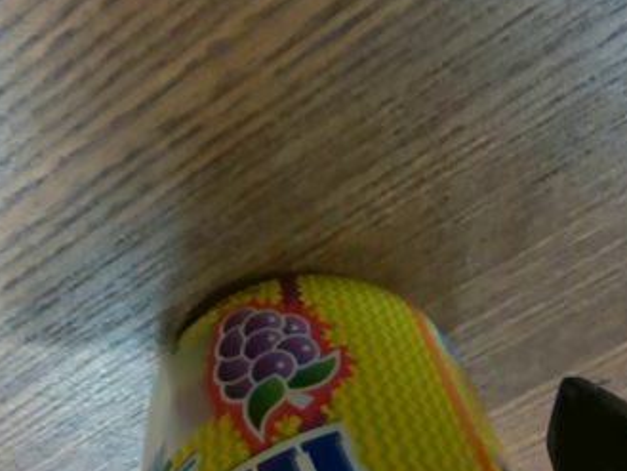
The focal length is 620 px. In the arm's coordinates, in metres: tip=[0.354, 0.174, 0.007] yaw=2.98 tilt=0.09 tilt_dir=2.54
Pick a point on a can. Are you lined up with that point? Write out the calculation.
Can: at (321, 426)
Where the gripper would land: (244, 321)
Error right in the picture ≈ 0.009 m
Error up in the picture ≈ 0.009 m (measured in the arm's xy plane; from this camera angle, the point appears below the landing spot)
Picture right, in the arm's axes = (cos(yaw), sin(yaw)) = (cos(2.98), sin(2.98)) = (-0.987, 0.161)
Picture up, in the arm's axes = (-sin(yaw), cos(yaw)) = (-0.161, -0.987)
Move = error right × picture right + error up × picture up = 0.009 × (-0.987, 0.161) + 0.009 × (-0.161, -0.987) = (-0.010, -0.007) m
Target = tip + move = (0.354, 0.174) + (-0.010, -0.007) = (0.344, 0.167) m
Distance to move = √((-0.010)² + (-0.007)²) = 0.012 m
Lined up (within 0.02 m)? 0.012 < 0.02, so yes
